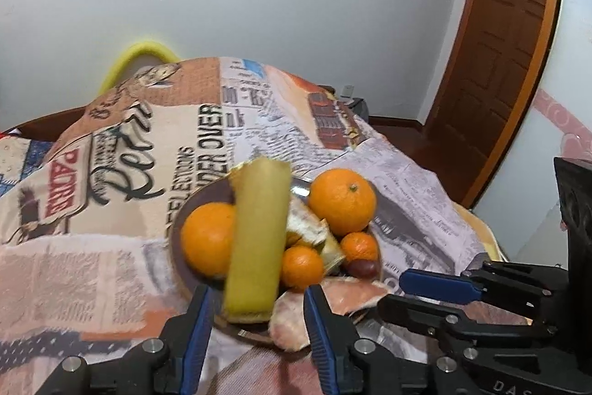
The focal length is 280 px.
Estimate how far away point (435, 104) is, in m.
1.855
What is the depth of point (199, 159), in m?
0.388
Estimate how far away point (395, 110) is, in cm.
197.3
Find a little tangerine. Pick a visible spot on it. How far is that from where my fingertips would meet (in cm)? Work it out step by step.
Where the fingertips would meet: pixel (259, 295), depth ≈ 13.1 cm
Little tangerine: pixel (301, 272), depth ≈ 19.2 cm
Forward = object depth − fingertip depth = 19.2 − 13.1 = 6.1 cm
Right of the fingertips ≈ 2.9 cm
Down from the fingertips ≈ 0.1 cm
Distance = √(forward² + right² + down²) = √(6.1² + 2.9² + 0.1²) = 6.8 cm
